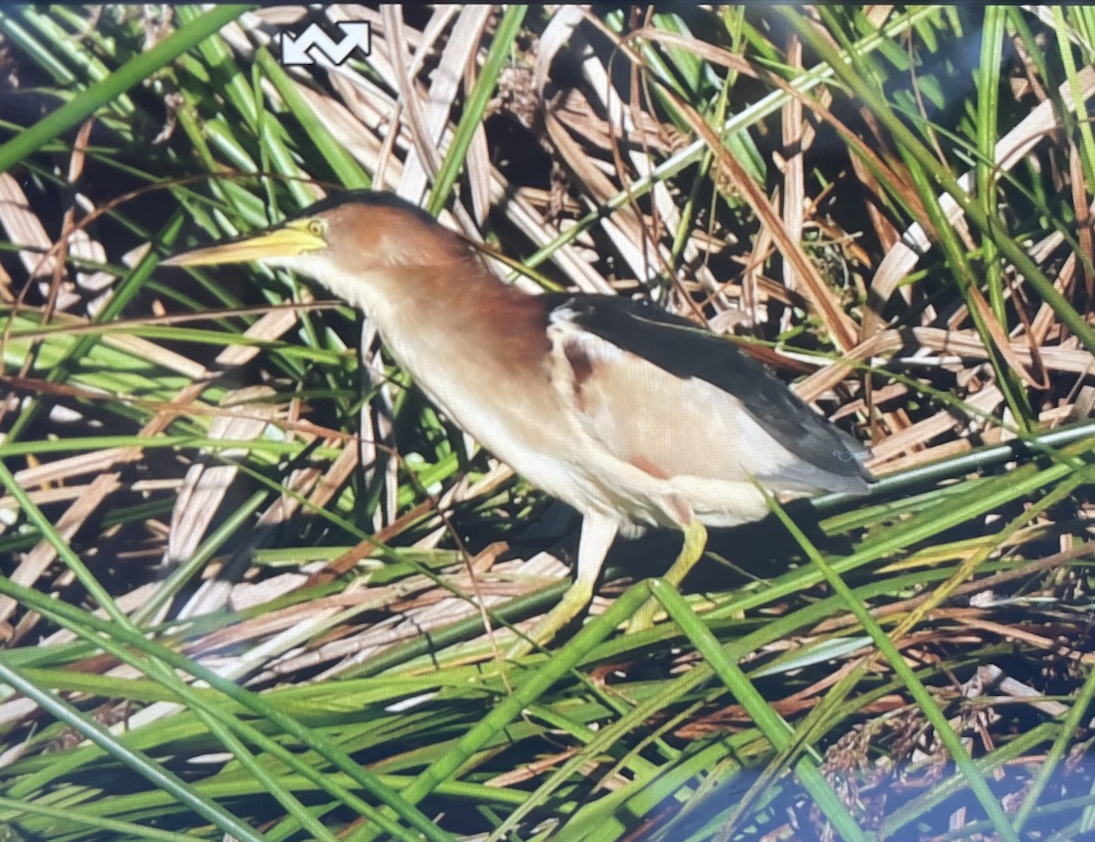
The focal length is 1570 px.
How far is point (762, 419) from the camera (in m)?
0.564
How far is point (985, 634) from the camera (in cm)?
56.1
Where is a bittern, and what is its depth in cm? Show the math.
Pixel: (568, 383)
Opposite edges: (190, 252), (863, 487)
Size in the image = √((863 - 190)² + (487 - 252)²) = 713 px
Real size ≈ 25.5 cm
Depth = focal length × real size / size in the image = 1570 × 25.5 / 713 = 56.2 cm
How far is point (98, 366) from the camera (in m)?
0.580
